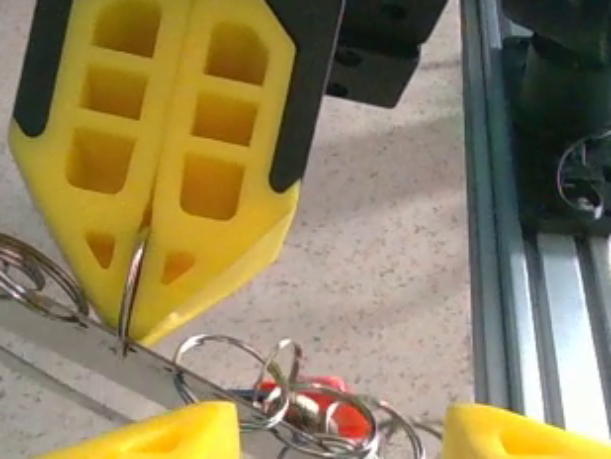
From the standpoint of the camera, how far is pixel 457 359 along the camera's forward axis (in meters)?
0.393

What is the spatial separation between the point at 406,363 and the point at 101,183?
278 mm

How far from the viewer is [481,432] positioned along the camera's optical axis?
0.082 m

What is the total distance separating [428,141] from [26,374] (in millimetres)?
281

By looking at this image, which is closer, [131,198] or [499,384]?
[131,198]

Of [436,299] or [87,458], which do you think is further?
[436,299]

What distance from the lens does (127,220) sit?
13.1 centimetres

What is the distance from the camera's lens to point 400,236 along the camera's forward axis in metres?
0.452

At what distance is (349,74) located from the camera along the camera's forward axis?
0.186m

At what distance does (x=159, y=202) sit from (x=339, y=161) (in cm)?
37.1

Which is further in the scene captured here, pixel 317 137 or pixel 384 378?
pixel 317 137

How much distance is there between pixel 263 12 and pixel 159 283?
0.050m

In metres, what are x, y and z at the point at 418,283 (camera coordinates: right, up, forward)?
(0.062, -0.029, 0.427)

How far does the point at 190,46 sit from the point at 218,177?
2.3cm

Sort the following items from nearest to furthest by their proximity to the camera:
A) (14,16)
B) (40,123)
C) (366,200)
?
(40,123), (366,200), (14,16)

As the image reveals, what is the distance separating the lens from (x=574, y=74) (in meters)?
0.452

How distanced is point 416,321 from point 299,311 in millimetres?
62

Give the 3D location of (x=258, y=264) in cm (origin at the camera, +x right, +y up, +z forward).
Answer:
(-0.9, -0.6, 14.3)

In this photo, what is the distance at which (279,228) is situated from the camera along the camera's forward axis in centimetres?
13.7

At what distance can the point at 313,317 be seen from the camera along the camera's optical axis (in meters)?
0.413

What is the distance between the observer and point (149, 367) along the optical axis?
394 millimetres

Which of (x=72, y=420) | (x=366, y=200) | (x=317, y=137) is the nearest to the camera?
(x=72, y=420)

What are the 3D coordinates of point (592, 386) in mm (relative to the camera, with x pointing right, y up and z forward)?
(141, -77, 380)
